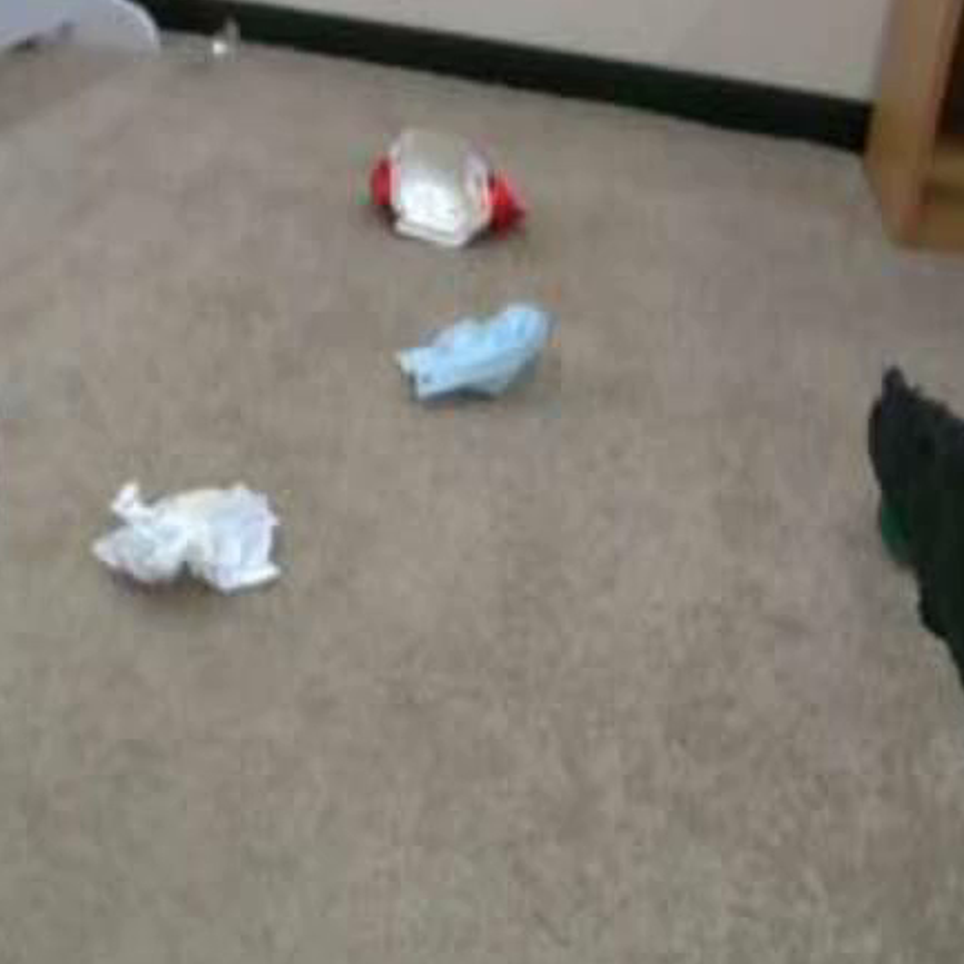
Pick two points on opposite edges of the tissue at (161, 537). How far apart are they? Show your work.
Actual size ~ 10.5 cm
Edges: (99, 536), (277, 539)
Size in pixels = sqrt((277 - 99)**2 + (539 - 536)**2) = 178 px
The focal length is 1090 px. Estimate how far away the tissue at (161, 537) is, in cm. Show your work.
Depth = focal length * actual size / size in pixels = 1090 * 10.5 / 178 = 64.3 cm
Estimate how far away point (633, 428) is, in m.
0.82
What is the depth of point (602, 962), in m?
0.46
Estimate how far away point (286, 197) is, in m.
1.15
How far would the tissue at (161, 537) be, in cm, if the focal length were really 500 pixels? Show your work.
Depth = focal length * actual size / size in pixels = 500 * 10.5 / 178 = 29.5 cm
